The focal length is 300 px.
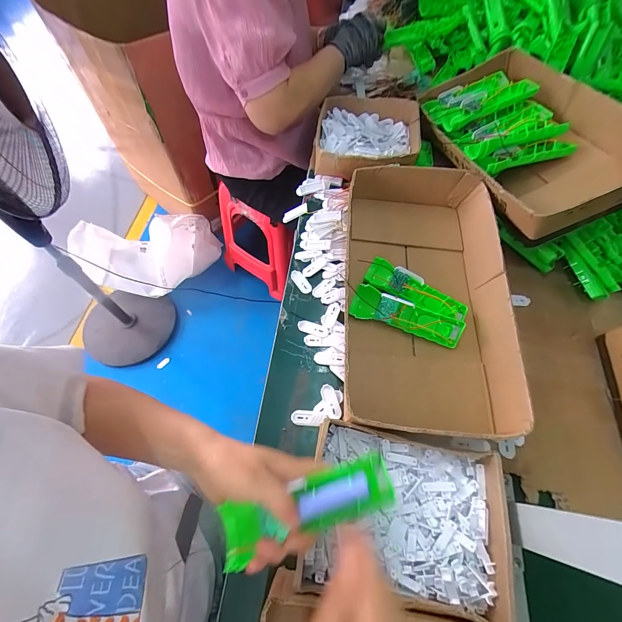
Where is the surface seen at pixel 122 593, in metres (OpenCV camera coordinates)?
(-0.137, 0.205, 0.220)

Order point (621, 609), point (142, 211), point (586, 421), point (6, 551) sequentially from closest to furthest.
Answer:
1. point (6, 551)
2. point (586, 421)
3. point (621, 609)
4. point (142, 211)

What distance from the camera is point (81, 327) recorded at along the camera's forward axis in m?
1.158

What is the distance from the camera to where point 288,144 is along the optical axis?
78.0 centimetres

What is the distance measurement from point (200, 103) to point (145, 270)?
760 mm

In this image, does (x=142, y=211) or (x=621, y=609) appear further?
(x=142, y=211)

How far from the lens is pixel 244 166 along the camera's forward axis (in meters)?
0.770

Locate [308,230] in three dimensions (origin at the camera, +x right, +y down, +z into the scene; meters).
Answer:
(-0.004, -0.150, 0.571)

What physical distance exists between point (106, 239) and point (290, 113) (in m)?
0.931

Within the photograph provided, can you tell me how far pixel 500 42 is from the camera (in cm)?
76.6

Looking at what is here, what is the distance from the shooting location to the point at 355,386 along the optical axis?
45.1 centimetres

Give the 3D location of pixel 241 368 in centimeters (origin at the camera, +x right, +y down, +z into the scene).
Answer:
(-26.0, 21.7, 113.7)

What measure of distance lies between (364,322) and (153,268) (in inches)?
41.37

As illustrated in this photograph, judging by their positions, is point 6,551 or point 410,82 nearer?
point 6,551

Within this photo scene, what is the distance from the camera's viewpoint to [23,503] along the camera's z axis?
0.631ft

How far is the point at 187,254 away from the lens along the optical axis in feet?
3.972

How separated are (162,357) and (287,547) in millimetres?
1068

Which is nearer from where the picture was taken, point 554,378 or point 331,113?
point 554,378

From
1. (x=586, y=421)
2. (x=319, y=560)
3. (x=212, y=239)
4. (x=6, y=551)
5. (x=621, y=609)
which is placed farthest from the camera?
(x=212, y=239)

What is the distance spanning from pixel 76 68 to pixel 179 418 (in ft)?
3.707

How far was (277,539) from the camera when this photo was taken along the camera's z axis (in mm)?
263

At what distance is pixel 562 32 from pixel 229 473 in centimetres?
107.1

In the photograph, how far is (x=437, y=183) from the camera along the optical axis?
53.2 centimetres
